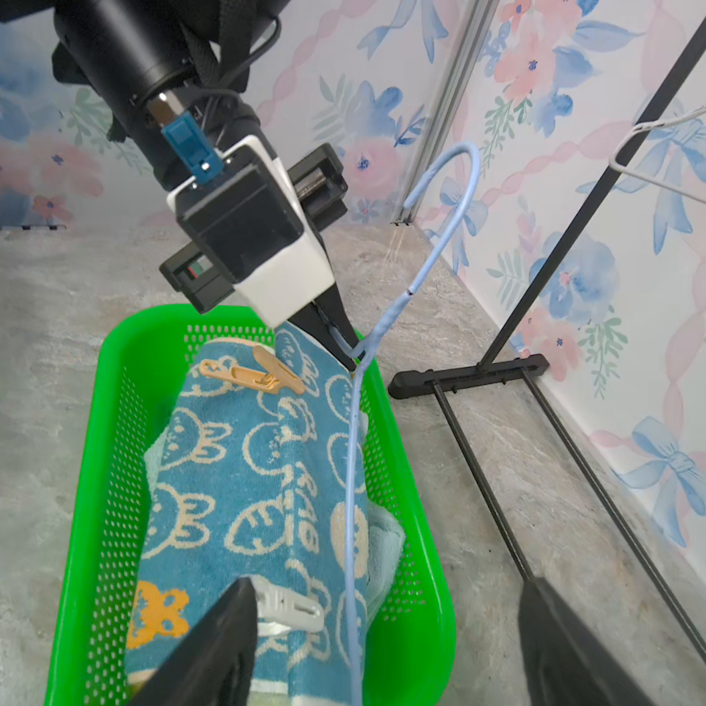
(1) How far in front of the end effector tip, along its axis, is the white clothespin at [291, 609]? Roughly is fine. Reply in plain English.
Solution: The white clothespin at [291, 609]: 9 centimeters.
(2) What lateral offset do the fingertips have to make up to be aligned with the white clothespin at [291, 609]? Roughly is fine. Reply in plain English.
Solution: About 6 centimeters left.
(3) does the gripper need to shift left to line up with the tan clothespin at [252, 375]
Reply YES or NO.
Solution: YES
(4) I want to know the distance between the gripper fingertips and the green basket at [104, 483]. Roughly is fine. Reply in plain English.
Solution: The gap is 31 centimeters.
(5) Tell me how much farther the gripper must advance to line up with the pale teal towel at [389, 539]. Roughly is fine. Reply in plain English.
Solution: 19 centimeters forward.
(6) 20 centimeters forward along the gripper axis — would that still leave it short of the tan clothespin at [252, 375]? Reply YES or NO.
Solution: YES
(7) Lateral offset, tool tip to the pale teal towel at [389, 539]? Roughly is fine. Reply in plain English.
Solution: 1 centimeter left, roughly.
(8) What up/down adjustment of the end effector, in its own frame, centers it on the white clothespin at [291, 609]? Roughly is fine. Reply in plain English.
Solution: 14 centimeters down in the tool frame.
